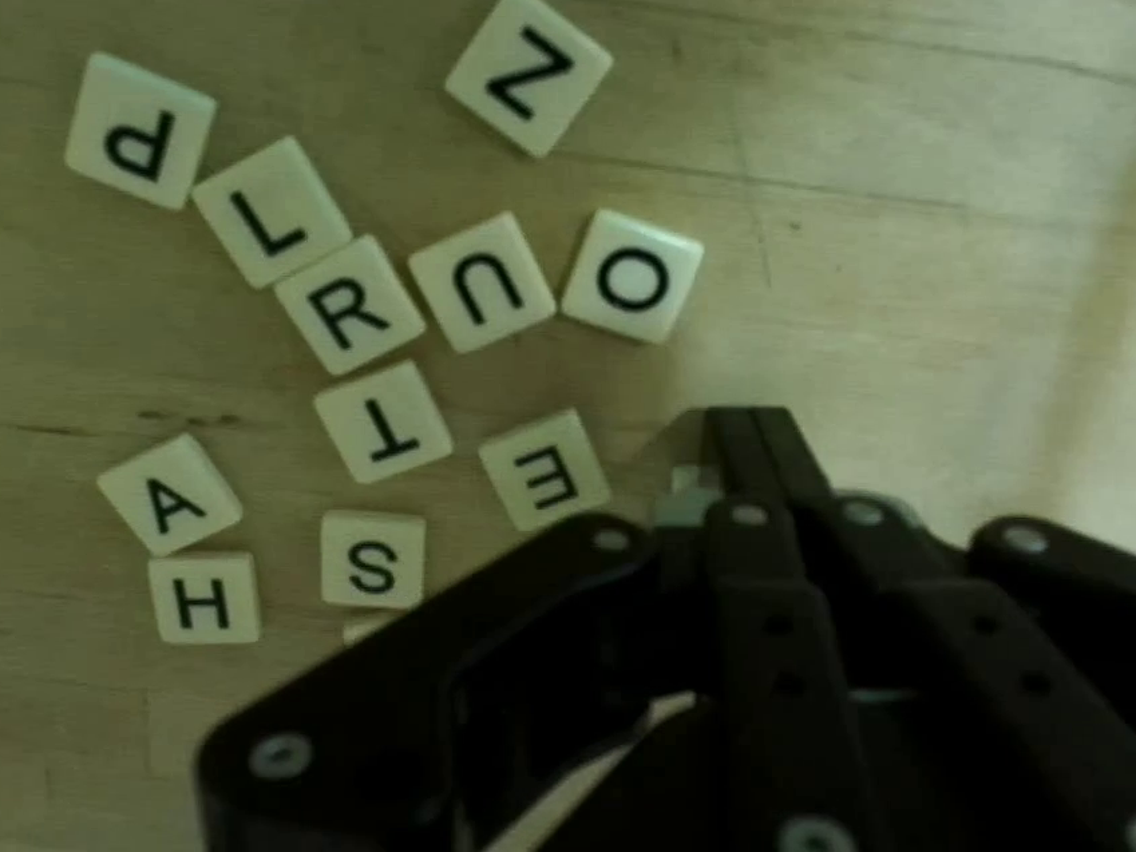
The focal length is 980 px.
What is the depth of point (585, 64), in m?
0.145
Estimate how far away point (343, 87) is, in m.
0.151
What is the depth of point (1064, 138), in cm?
15.5
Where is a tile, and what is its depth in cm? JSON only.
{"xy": [525, 78], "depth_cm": 14.6}
